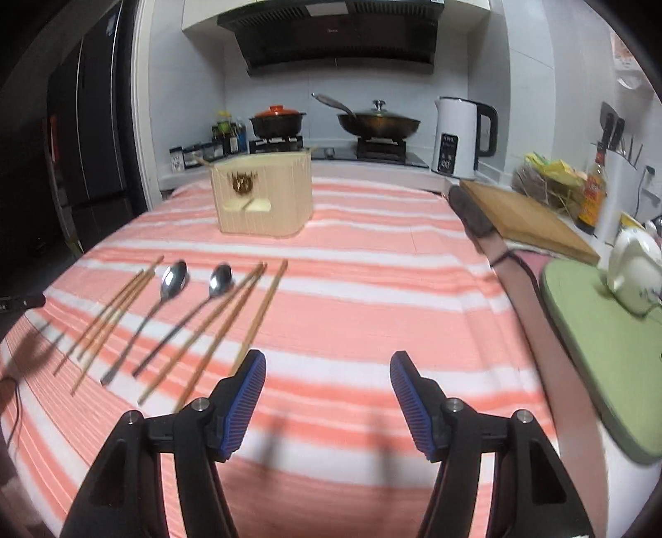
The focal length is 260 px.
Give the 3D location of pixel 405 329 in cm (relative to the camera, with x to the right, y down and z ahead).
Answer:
(8.0, 4.3, 24.5)

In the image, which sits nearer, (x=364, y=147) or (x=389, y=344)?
(x=389, y=344)

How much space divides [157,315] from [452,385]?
0.327 m

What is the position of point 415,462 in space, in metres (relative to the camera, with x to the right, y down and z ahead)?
(0.062, 0.124, 0.139)

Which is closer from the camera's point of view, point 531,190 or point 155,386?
point 155,386

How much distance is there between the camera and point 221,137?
1.050 metres

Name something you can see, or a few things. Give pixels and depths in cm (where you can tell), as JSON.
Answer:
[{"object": "green mat", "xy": [600, 351]}, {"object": "white kettle", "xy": [459, 137], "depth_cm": 53.8}, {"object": "pan", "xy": [378, 122], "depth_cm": 71.7}, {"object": "cutting board", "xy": [526, 215], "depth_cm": 32.9}, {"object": "white teapot", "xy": [633, 273]}, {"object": "chopsticks", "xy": [231, 315], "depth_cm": 26.3}]

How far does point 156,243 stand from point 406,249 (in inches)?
18.36

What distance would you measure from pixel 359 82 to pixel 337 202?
88.8 cm

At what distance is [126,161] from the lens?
26.76 inches

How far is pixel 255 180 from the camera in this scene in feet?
1.185

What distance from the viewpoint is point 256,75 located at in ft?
3.059

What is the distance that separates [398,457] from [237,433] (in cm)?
12.8

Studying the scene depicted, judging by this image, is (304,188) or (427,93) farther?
(427,93)

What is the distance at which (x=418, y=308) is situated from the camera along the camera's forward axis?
0.878ft

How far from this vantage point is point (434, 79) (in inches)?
32.55

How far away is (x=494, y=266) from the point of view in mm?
276

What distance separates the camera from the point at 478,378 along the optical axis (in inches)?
7.33
